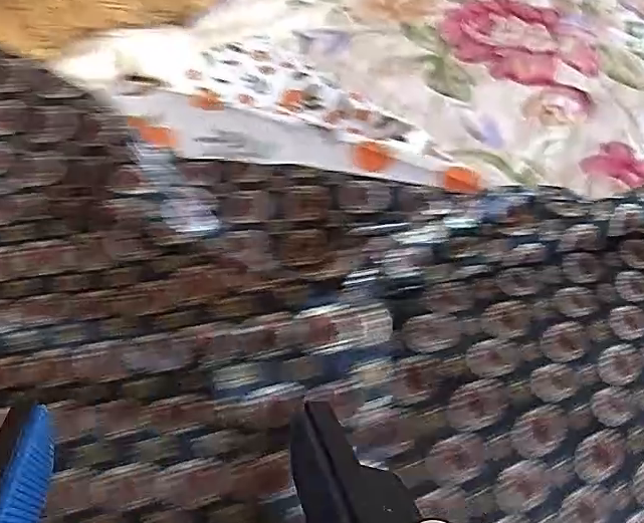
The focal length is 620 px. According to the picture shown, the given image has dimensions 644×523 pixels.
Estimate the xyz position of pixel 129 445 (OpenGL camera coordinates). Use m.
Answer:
(-0.063, -0.063, -0.201)

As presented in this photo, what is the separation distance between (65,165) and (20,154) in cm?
2.2

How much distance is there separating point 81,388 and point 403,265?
133 millimetres

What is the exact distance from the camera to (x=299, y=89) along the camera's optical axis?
2.498 feet

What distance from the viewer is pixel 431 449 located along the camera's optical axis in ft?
0.69

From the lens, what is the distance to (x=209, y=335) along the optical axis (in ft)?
0.76

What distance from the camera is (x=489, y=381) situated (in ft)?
0.75

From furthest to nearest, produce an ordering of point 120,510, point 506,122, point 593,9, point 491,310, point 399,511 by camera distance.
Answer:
point 593,9 > point 506,122 > point 491,310 > point 120,510 > point 399,511

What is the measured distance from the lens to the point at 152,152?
279 millimetres

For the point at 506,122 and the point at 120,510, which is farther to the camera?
the point at 506,122

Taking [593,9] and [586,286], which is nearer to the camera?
[586,286]

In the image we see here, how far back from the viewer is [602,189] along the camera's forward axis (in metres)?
0.70

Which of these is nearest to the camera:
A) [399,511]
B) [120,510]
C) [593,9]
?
[399,511]

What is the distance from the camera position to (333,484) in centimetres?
9.2

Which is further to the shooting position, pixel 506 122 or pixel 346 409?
pixel 506 122

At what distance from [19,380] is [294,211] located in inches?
5.23

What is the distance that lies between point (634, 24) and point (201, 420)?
1101 mm

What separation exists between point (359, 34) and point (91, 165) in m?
0.70

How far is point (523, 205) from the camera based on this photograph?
27.8cm

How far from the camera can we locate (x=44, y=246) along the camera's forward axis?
248mm

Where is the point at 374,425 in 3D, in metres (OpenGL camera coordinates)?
(0.019, -0.056, -0.215)

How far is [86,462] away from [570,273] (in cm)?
20.6

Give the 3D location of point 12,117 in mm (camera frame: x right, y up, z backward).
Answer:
(-137, 66, -258)
